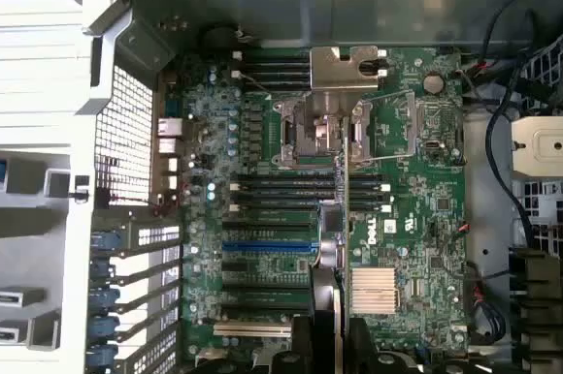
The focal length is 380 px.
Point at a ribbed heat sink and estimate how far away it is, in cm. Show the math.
Location: (377, 293)
Endpoints: (374, 267), (374, 314)
Span in pixels = 314 - 267 = 47 px
Actual span ≈ 4.5 cm
Depth = focal length · actual span / span in pixels = 380 · 4.5 / 47 = 36.4 cm
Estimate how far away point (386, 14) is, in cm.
33.0
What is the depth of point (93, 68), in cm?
26.9
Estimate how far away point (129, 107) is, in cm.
32.1
